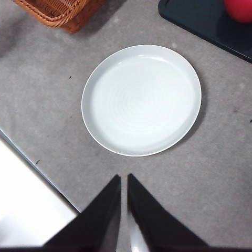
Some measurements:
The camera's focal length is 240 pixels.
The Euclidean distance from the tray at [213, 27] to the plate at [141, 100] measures 168 millimeters.
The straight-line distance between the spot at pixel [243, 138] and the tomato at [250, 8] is 181 millimeters.
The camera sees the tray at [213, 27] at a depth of 385 millimeters.
